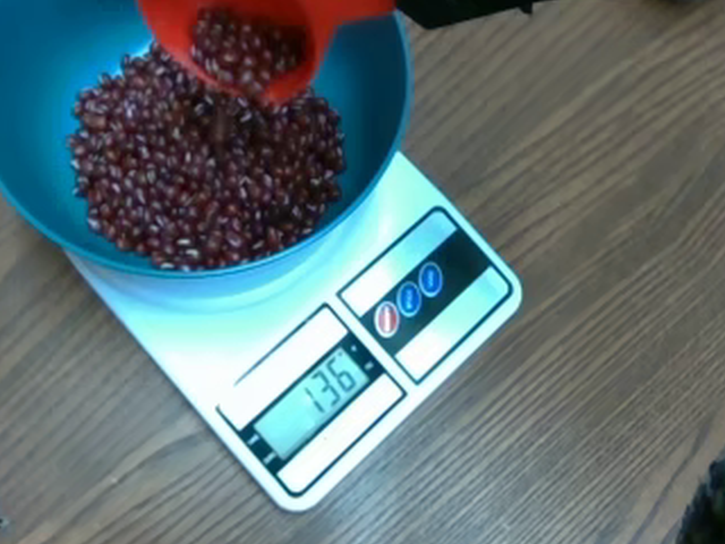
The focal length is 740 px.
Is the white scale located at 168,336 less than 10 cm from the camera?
Nope.
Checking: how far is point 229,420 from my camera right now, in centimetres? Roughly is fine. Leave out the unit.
32
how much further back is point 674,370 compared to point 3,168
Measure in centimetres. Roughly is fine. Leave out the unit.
10
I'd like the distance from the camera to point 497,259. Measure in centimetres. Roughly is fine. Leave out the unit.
36
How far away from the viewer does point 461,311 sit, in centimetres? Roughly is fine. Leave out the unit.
35
